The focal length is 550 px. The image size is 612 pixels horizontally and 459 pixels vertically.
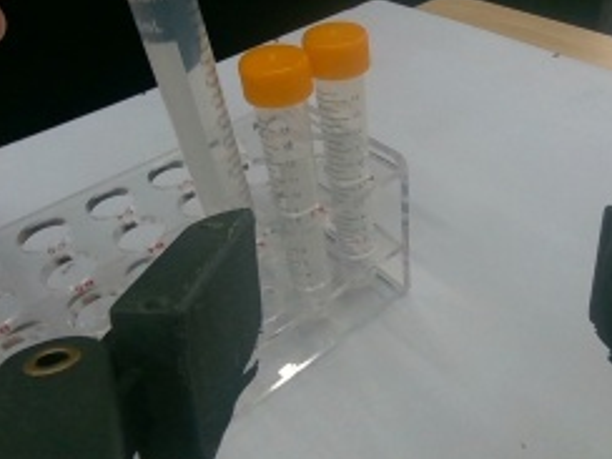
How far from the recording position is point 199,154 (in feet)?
0.536

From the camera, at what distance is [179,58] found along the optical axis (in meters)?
0.149

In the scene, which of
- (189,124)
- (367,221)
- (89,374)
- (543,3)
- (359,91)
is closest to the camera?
(89,374)

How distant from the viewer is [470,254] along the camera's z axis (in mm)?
259

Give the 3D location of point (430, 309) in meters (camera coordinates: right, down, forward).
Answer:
(0.055, 0.036, 0.237)

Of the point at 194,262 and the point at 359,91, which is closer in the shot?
the point at 194,262

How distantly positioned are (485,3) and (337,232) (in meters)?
0.441

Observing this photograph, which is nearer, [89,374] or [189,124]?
[89,374]

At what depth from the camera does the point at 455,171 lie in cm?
31.1

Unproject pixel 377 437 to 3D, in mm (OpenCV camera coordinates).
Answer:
(26, 77, 196)

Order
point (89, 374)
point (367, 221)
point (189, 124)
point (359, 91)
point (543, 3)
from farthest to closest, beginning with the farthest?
point (543, 3), point (367, 221), point (359, 91), point (189, 124), point (89, 374)

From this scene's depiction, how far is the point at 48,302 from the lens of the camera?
17.8 centimetres

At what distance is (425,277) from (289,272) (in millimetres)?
80

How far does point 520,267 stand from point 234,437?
147 millimetres

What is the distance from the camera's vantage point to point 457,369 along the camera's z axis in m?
0.211

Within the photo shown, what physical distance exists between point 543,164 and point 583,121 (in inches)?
2.23

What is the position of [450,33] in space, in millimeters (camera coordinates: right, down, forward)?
(123, -166, 455)

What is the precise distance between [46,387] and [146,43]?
10.4 cm

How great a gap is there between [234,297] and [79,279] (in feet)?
0.362

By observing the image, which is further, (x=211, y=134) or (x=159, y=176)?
(x=159, y=176)

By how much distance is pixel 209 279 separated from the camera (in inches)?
3.22

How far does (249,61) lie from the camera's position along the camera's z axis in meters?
0.164

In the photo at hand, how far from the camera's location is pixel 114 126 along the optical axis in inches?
15.71
